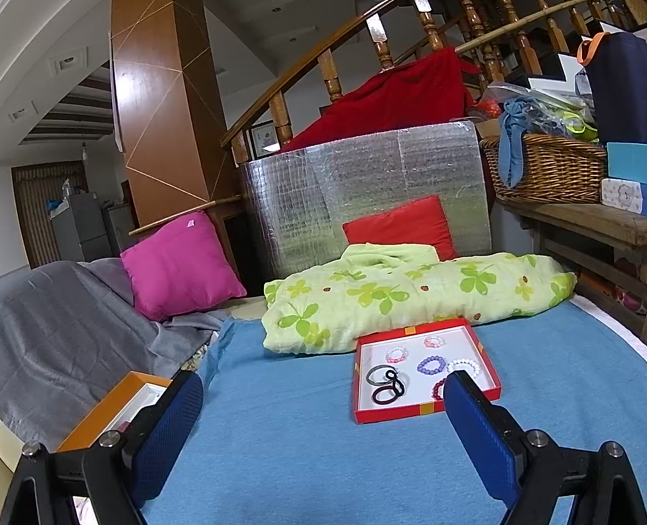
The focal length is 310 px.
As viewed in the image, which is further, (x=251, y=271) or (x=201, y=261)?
(x=251, y=271)

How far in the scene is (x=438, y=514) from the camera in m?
0.287

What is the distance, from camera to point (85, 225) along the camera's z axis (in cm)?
338.0

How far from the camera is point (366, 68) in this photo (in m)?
3.784

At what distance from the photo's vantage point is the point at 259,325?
90.2cm

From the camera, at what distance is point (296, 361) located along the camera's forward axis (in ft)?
2.464

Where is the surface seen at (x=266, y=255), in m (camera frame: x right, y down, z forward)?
(-0.253, -0.031, 1.379)

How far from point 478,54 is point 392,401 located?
5.087 ft

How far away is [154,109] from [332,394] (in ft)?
4.062

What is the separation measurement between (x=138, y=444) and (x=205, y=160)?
123.3 centimetres

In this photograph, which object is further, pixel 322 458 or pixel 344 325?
pixel 344 325

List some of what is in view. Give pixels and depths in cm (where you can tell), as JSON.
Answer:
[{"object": "silver foil panel", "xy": [362, 182], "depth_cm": 124.3}, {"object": "folded green floral blanket", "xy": [413, 294], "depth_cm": 69.6}, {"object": "red cushion", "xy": [400, 225], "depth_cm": 119.9}, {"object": "blue cloth", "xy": [321, 472], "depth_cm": 40.5}, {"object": "white bead bracelet", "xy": [466, 366]}, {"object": "purple bead bracelet", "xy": [432, 365]}]

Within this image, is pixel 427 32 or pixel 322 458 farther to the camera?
pixel 427 32

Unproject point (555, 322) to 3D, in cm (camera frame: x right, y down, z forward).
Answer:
(56.6, 13.5, 59.8)

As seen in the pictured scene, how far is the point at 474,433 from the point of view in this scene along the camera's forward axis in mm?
83

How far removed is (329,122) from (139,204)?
0.867m

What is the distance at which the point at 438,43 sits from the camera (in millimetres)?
1091

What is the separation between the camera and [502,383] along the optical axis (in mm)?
481
